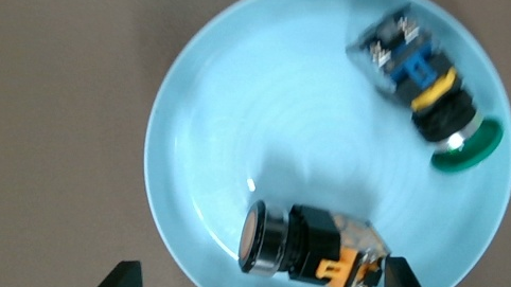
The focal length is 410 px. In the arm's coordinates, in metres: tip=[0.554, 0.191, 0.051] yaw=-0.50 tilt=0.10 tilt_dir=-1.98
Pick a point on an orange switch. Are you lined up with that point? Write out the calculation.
Orange switch: at (303, 245)
Where the gripper would land: (268, 239)
Gap right in the picture ≈ 0.016 m
Gap up in the picture ≈ -0.006 m
Picture right, in the arm's axes = (cos(yaw), sin(yaw)) = (cos(-0.50), sin(-0.50)) = (0.878, -0.479)
Picture up, in the arm's axes = (-sin(yaw), cos(yaw)) = (0.479, 0.878)
Move = gap right × picture right + gap up × picture up = 0.016 × (0.878, -0.479) + (-0.006) × (0.479, 0.878) = (0.011, -0.013) m
New position = tip + move = (0.554, 0.191) + (0.011, -0.013) = (0.565, 0.178) m
Distance to move = √(0.011² + (-0.013)²) = 0.017 m
Lined up (within 0.02 m)? 0.017 < 0.02, so yes
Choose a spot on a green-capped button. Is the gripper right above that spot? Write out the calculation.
Green-capped button: at (430, 91)
Where the gripper would land: (268, 239)
Gap right in the picture ≈ 0.073 m
Gap up in the picture ≈ 0.066 m
Picture right, in the arm's axes = (cos(yaw), sin(yaw)) = (cos(-0.50), sin(-0.50)) = (0.878, -0.479)
Picture up, in the arm's axes = (-sin(yaw), cos(yaw)) = (0.479, 0.878)
Move = gap right × picture right + gap up × picture up = 0.073 × (0.878, -0.479) + 0.066 × (0.479, 0.878) = (0.096, 0.023) m
New position = tip + move = (0.554, 0.191) + (0.096, 0.023) = (0.650, 0.214) m
Distance to move = √(0.096² + 0.023²) = 0.099 m
Lined up (within 0.02 m)? 0.099 ≥ 0.02, so no
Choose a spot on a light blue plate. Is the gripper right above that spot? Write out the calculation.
Light blue plate: at (268, 97)
Where the gripper would land: (268, 239)
Gap right in the picture ≈ 0.000 m
Gap up in the picture ≈ 0.059 m
Picture right, in the arm's axes = (cos(yaw), sin(yaw)) = (cos(-0.50), sin(-0.50)) = (0.878, -0.479)
Picture up, in the arm's axes = (-sin(yaw), cos(yaw)) = (0.479, 0.878)
Move = gap right × picture right + gap up × picture up = 0.000 × (0.878, -0.479) + 0.059 × (0.479, 0.878) = (0.028, 0.052) m
New position = tip + move = (0.554, 0.191) + (0.028, 0.052) = (0.582, 0.243) m
Distance to move = √(0.028² + 0.052²) = 0.059 m
Lined up (within 0.02 m)? 0.059 ≥ 0.02, so no
